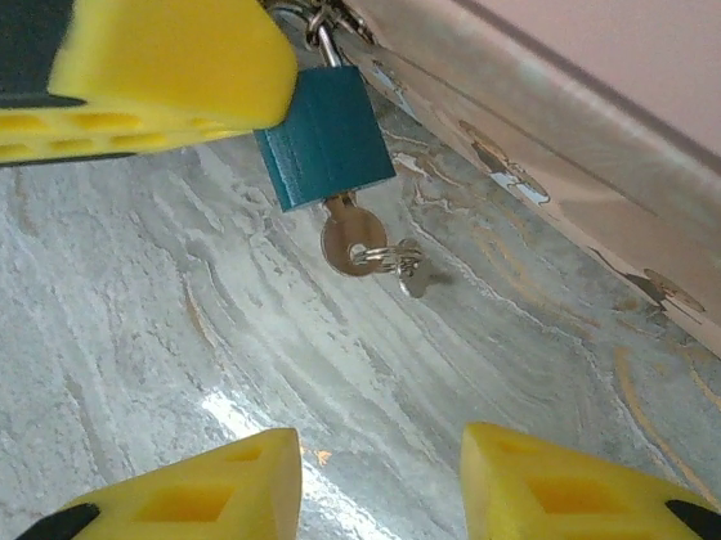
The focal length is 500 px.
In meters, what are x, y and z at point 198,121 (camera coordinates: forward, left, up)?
(0.085, 0.027, 0.025)

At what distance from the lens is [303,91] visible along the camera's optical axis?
0.325 ft

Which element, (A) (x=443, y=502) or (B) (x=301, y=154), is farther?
(A) (x=443, y=502)

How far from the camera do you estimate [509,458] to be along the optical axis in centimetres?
7.6

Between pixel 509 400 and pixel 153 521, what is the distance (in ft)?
0.312

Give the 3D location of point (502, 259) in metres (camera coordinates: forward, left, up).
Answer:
(0.138, -0.039, 0.003)

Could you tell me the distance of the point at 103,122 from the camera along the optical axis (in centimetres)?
8.0

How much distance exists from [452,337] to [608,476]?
0.236 feet

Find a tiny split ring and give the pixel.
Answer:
(397, 260)

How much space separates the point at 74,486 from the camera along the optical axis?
17.8cm

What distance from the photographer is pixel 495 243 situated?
0.458ft

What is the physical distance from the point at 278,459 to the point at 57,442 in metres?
0.146

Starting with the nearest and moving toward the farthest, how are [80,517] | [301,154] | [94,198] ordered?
[80,517], [301,154], [94,198]

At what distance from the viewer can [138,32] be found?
0.223 feet

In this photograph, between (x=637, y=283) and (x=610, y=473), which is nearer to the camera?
(x=610, y=473)

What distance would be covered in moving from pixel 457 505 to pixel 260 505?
0.272 feet

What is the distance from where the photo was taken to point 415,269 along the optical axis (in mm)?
142

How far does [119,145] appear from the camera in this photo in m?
0.098
